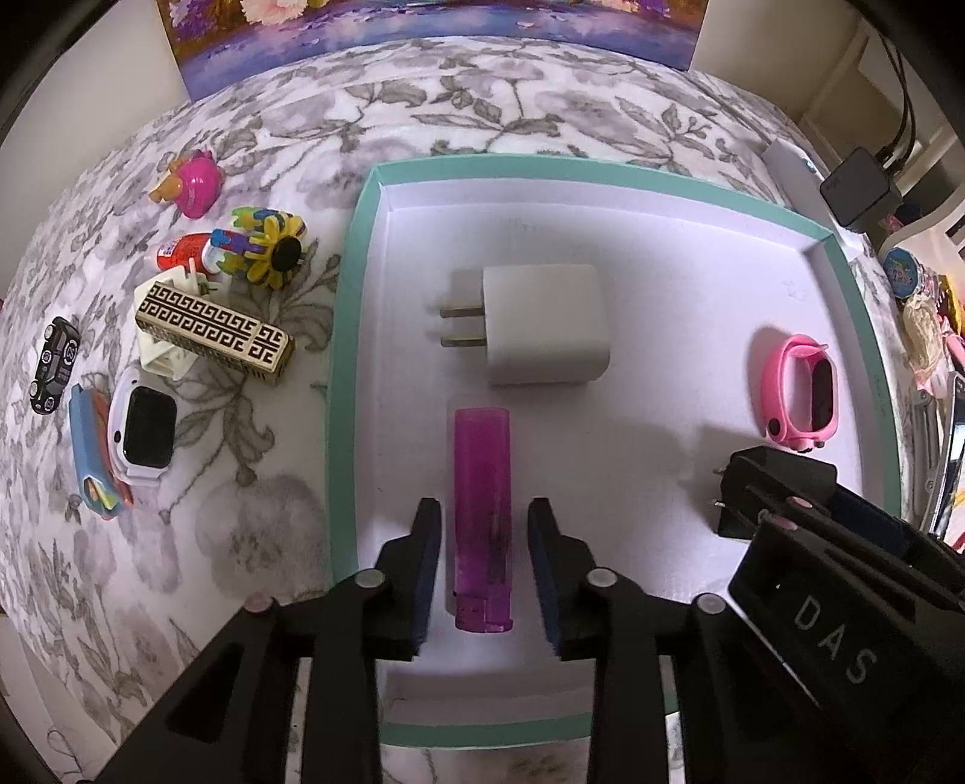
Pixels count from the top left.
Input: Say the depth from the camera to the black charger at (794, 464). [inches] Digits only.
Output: 4.1
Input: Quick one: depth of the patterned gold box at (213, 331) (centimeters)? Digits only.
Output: 12.1
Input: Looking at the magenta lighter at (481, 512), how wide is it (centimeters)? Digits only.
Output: 1.9
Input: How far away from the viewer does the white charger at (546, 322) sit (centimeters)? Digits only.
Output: 11.8
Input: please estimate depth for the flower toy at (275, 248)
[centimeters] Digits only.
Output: 13.2
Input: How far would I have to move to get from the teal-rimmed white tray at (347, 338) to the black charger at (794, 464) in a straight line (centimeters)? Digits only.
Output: 17.7
